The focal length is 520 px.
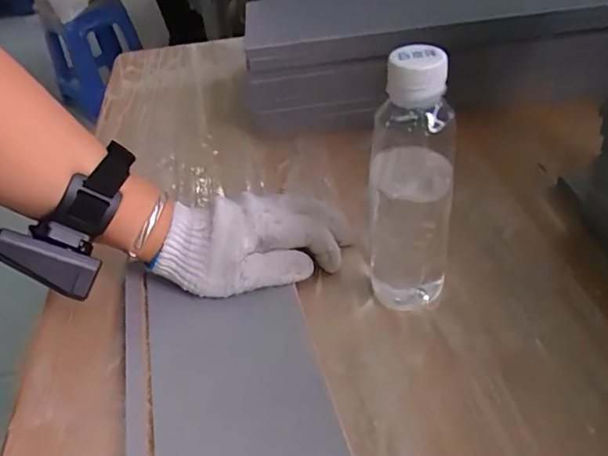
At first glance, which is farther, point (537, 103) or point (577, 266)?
point (537, 103)

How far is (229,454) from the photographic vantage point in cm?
37.3

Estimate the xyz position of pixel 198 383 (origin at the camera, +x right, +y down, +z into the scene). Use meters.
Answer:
(-0.078, 0.116, 0.389)

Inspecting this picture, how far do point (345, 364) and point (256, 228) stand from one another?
11.5cm

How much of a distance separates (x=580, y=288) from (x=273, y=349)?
0.234 m

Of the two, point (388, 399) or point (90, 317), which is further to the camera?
point (90, 317)

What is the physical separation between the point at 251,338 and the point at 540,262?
0.777 ft

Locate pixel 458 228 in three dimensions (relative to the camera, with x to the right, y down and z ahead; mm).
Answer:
(130, 0, 439)

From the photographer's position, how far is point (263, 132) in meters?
0.588

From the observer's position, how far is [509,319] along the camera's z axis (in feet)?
1.220

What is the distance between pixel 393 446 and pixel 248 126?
385 mm

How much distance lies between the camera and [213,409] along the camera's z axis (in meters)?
0.381

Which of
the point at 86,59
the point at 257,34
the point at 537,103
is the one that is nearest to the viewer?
the point at 537,103

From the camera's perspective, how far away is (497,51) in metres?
0.507

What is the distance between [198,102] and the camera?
65.6 centimetres

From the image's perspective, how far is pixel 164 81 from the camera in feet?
2.333

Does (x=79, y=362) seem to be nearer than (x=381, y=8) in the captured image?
Yes

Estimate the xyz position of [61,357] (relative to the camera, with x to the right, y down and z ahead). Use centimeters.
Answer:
(-17.5, 9.4, 37.8)

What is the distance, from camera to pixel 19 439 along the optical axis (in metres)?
0.339

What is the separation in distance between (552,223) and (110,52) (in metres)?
2.399

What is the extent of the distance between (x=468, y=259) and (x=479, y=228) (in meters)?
0.037

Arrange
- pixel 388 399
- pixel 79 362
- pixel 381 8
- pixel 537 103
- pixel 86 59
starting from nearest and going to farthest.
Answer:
pixel 388 399
pixel 79 362
pixel 381 8
pixel 537 103
pixel 86 59

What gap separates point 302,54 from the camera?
48.9 centimetres
